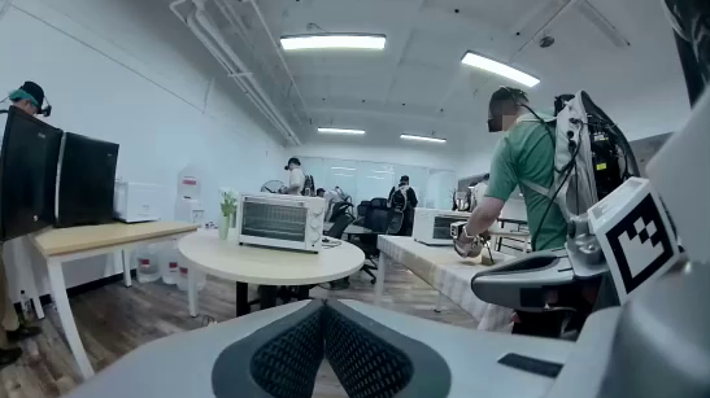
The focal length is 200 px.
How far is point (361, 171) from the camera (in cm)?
641.9
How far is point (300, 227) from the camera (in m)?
0.994
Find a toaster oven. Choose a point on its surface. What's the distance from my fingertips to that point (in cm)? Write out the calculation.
Where the fingertips would meet: pixel (340, 294), depth ≈ 11.0 cm
Toaster oven: pixel (282, 223), depth ≈ 99.8 cm
Forward = object depth − fingertip depth = 99.8 − 11.0 = 88.8 cm
Right of the fingertips ≈ -23.7 cm
Down from the fingertips ≈ 4.9 cm
Total distance = √(forward² + right² + down²) = √(88.8² + (-23.7)² + 4.9²) = 92.0 cm
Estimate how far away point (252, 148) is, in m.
4.550
